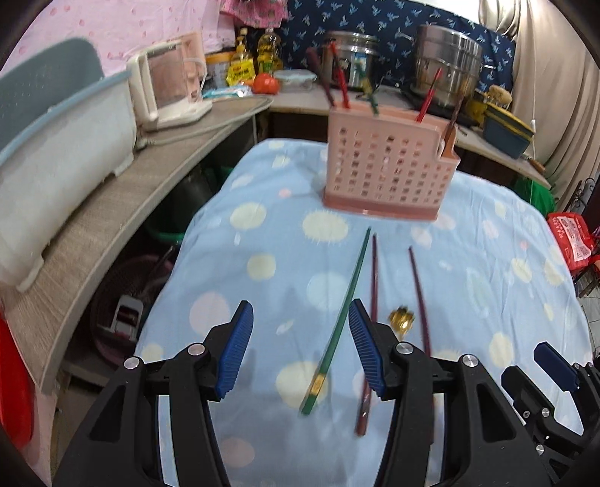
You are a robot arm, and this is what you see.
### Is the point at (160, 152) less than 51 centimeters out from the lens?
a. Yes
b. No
a

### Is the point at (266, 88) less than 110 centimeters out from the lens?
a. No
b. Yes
b

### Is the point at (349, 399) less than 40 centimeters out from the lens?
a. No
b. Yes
b

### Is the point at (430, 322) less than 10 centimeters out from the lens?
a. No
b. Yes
a

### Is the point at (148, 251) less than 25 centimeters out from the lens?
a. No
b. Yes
a

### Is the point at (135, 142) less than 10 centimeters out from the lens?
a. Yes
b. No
b

